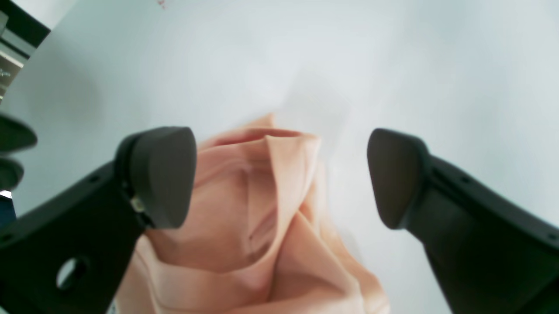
Q: Depth of pixel column 50, row 83 minus depth of pixel column 221, row 209? Use mm. Tell me briefly.
A: It's 153 millimeters deeper.
Q: What's the extra depth of pixel column 70, row 26 beyond pixel column 36, row 181? Use mm. Tell me briefly.
A: Approximately 92 millimeters.
Q: depth from camera for pixel column 319, row 170
Use mm. Tell me briefly.
A: 211 millimeters from the camera.
Q: Need to know the nearer one: pixel column 523, row 148 or pixel column 159, row 217. Tell me briefly.
A: Pixel column 159, row 217 is the nearer one.
Q: how far away is pixel column 50, row 83 from pixel column 159, row 217
Use mm. Tell me briefly.
A: roughly 472 millimeters
